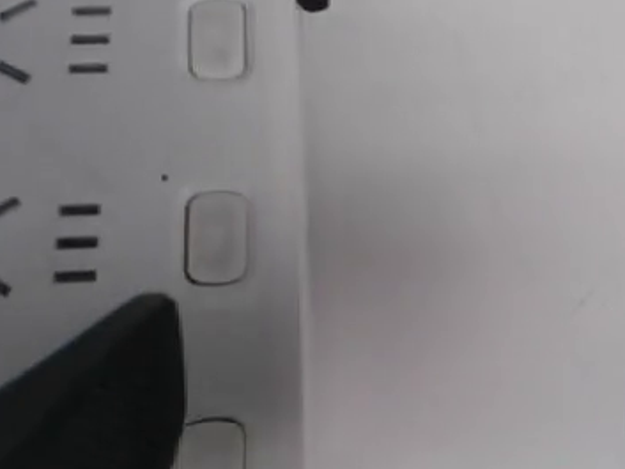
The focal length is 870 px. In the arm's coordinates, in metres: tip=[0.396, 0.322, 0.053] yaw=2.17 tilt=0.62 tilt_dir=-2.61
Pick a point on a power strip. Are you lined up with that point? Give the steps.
Power strip: pixel (114, 135)
Spot straight below the gripper: (383, 395)
Offset right in the image ~ -0.054 m
Offset up in the image ~ 0.047 m
Image right, in the arm's axes = (cos(yaw), sin(yaw)) = (cos(2.17), sin(2.17)) = (-0.564, 0.826)
Image up, in the arm's axes = (-sin(yaw), cos(yaw)) = (-0.826, -0.564)
Move = offset right * image right + offset up * image up = -0.054 * (-0.564, 0.826) + 0.047 * (-0.826, -0.564) = (-0.008, -0.071) m
New position = tip + move = (0.396, 0.322) + (-0.008, -0.071) = (0.388, 0.251) m
Distance to move = sqrt((-0.008)**2 + (-0.071)**2) = 0.071 m
Lined up (within 0.02 m)? 0.071 >= 0.02, so no
